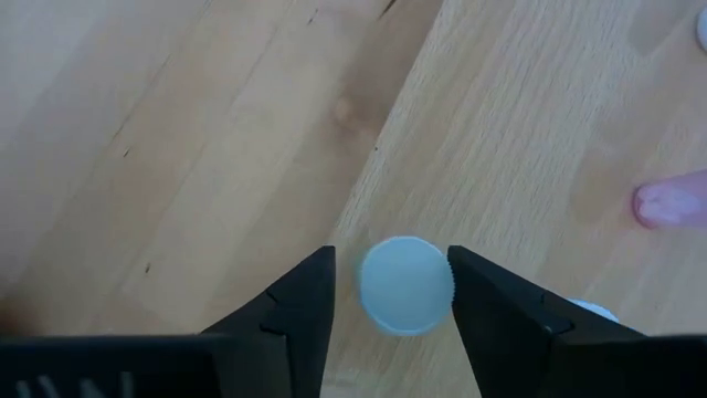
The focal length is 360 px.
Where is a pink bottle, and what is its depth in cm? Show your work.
Pixel: (668, 203)
Opposite edges: (669, 178), (671, 226)
Apparent size = sqrt((671 - 669)^2 + (226 - 178)^2) = 48 px
Real size: about 2.1 cm
Depth = focal length * real size / apparent size = 360 * 2.1 / 48 = 15.8 cm
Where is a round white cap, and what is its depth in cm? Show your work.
Pixel: (408, 284)
Opposite edges: (407, 236), (407, 335)
Apparent size = 335 - 236 = 99 px
Real size: about 2.6 cm
Depth = focal length * real size / apparent size = 360 * 2.6 / 99 = 9.5 cm
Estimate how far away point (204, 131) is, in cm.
20.8
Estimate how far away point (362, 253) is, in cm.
16.1
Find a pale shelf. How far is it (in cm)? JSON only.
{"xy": [530, 144], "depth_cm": 17.3}
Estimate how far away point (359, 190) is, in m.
0.164
